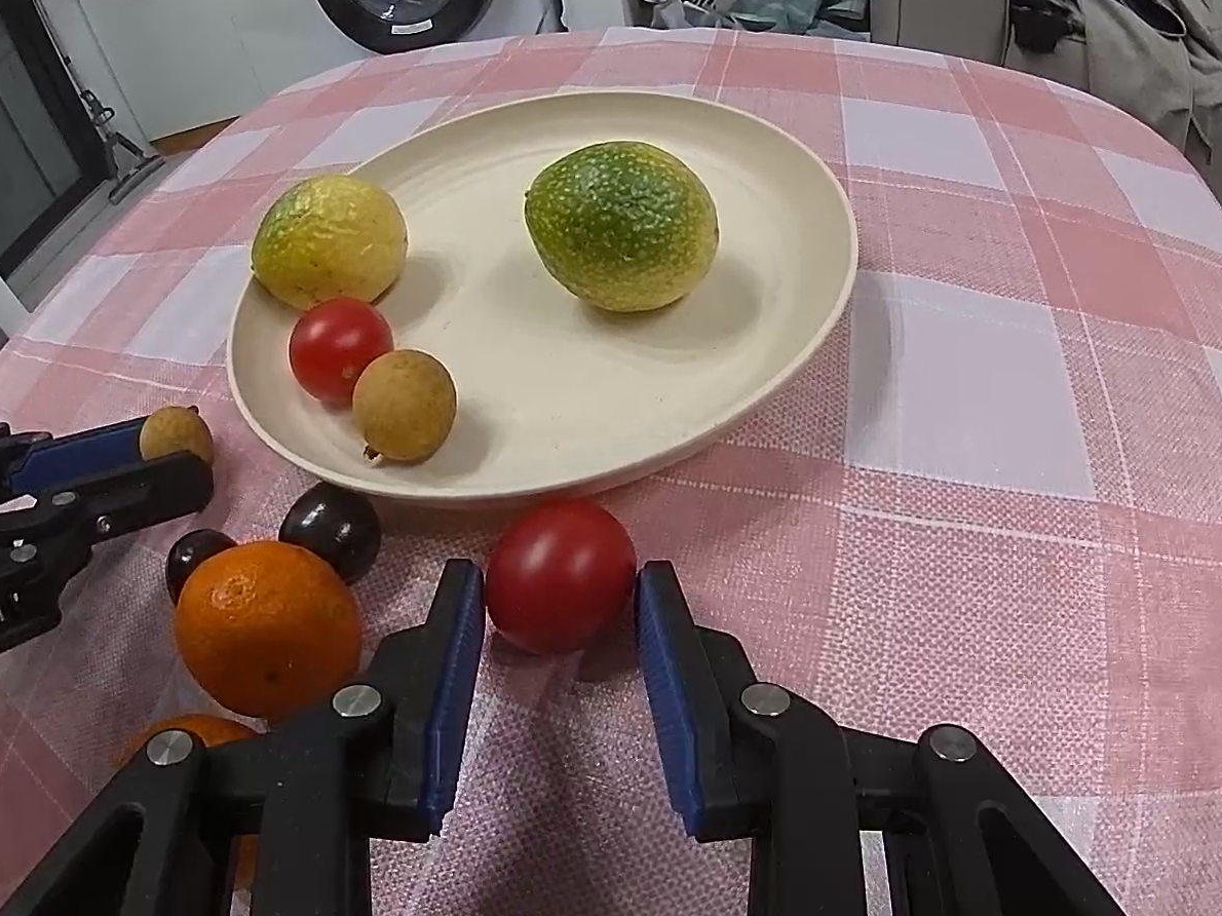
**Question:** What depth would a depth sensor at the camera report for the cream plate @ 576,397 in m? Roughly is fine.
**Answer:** 0.17 m

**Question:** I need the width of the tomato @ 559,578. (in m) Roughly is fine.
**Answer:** 0.03 m

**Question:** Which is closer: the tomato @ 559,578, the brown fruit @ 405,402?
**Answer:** the tomato

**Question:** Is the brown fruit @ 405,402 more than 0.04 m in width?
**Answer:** no

